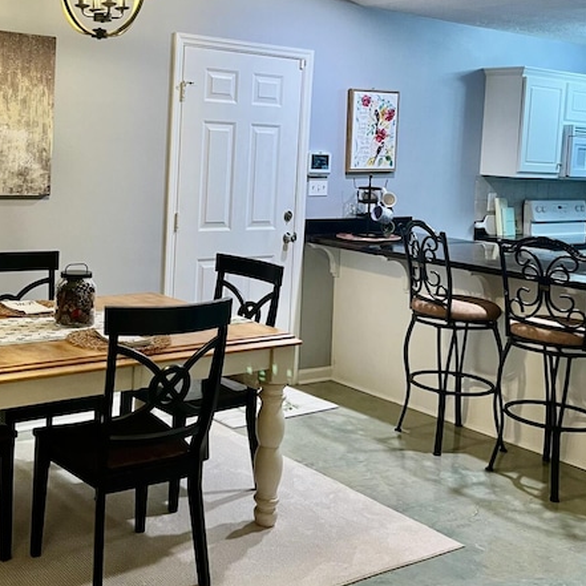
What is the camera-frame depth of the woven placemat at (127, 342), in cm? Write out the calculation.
Edges: (67, 336), (168, 347)
Real size across the view ≈ 35.1 cm
Size in the image = √((168 − 67)² + (347 − 336)²) = 102 px
Focal length ≈ 840 px
Distance from the camera = focal length × real size / size in the image = 840 × 35.1 / 102 = 289.1 cm
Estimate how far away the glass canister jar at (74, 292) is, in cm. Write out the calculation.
Edges: (76, 264), (74, 328)
Real size across the view ≈ 23.3 cm
Size in the image = √((76 − 74)² + (328 − 264)²) = 64 px
Distance from the camera = focal length × real size / size in the image = 840 × 23.3 / 64 = 305.8 cm
